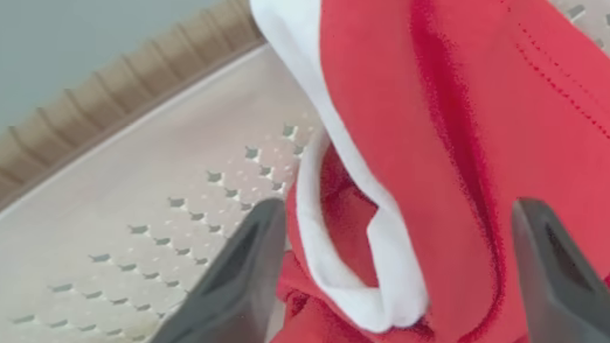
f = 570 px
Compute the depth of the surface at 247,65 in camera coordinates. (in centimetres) 15.1 centimetres
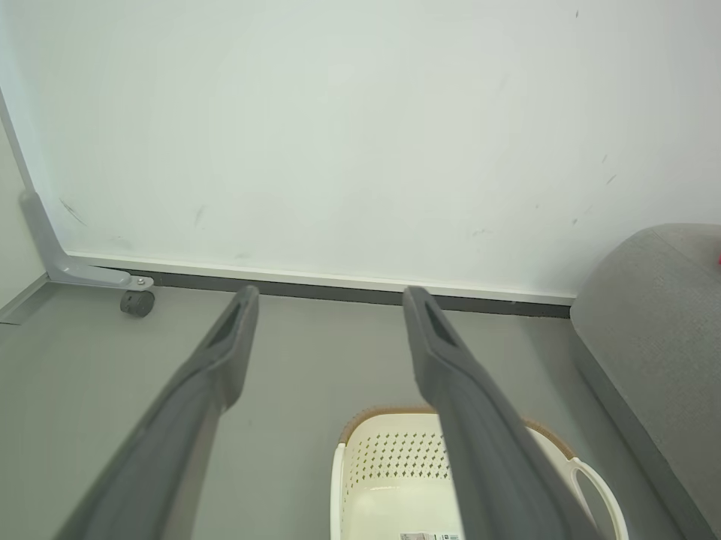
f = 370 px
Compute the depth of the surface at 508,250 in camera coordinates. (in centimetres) 79.1 centimetres
